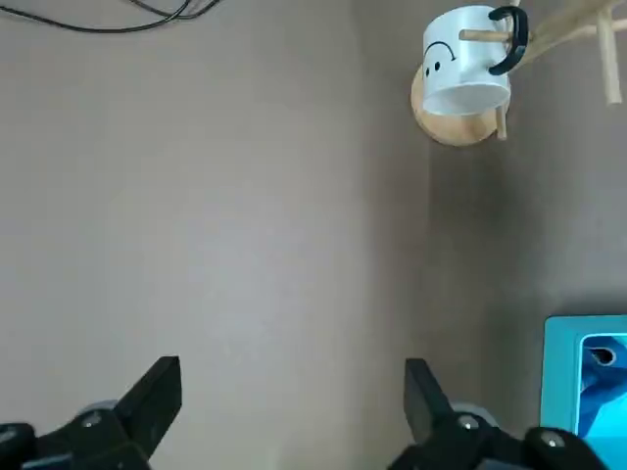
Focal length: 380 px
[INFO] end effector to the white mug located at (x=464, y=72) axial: 25.3 cm
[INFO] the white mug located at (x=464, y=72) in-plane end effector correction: right 15.5 cm / up 18.9 cm
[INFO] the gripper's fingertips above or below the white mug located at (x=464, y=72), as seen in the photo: below
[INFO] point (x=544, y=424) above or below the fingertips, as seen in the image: below
